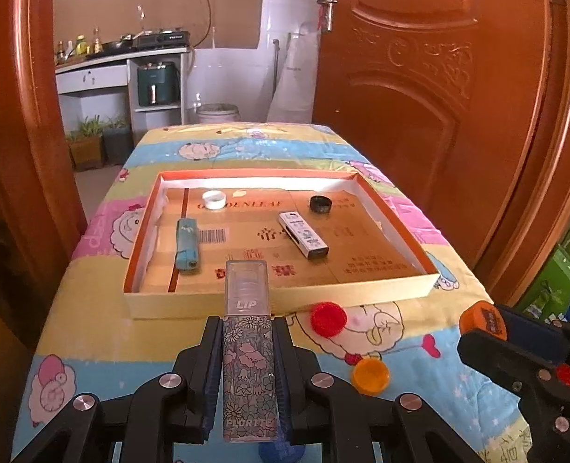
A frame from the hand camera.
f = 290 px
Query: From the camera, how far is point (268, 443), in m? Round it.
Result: 0.14 metres
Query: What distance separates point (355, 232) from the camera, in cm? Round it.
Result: 36 centimetres
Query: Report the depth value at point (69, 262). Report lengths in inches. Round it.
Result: 11 inches
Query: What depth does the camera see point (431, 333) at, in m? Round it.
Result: 0.24 metres
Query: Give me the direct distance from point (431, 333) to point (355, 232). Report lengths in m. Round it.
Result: 0.16 metres
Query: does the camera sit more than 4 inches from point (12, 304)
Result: Yes
